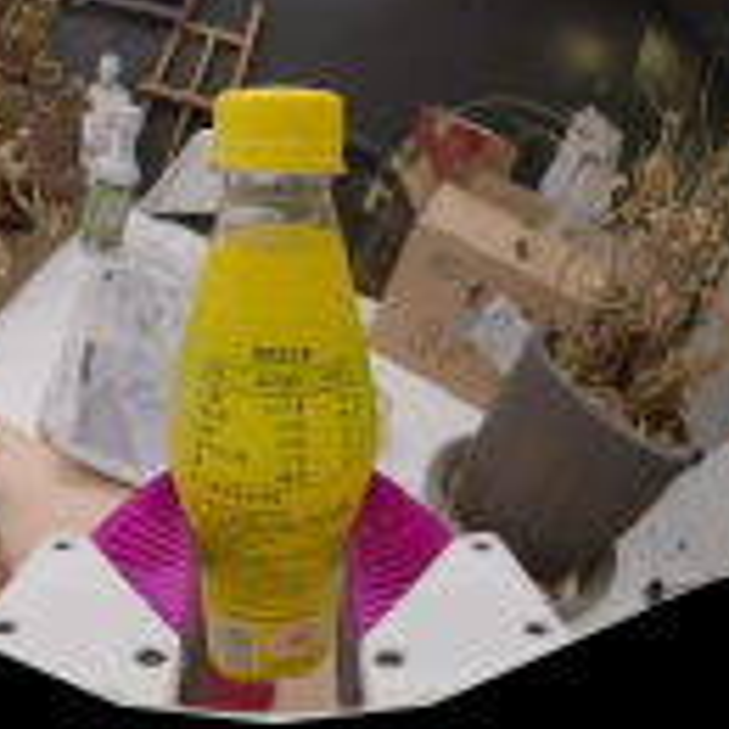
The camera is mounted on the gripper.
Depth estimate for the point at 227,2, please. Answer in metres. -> The camera is 1.754 m from the point at 227,2.
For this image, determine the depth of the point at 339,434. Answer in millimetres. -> Approximately 113 mm.
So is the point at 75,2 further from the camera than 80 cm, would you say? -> yes
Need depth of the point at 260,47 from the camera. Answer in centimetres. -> 189.6 cm from the camera.
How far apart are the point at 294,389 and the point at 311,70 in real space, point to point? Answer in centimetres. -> approx 233.0 cm
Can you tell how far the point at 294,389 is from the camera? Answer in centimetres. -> Looks like 10.5 cm.
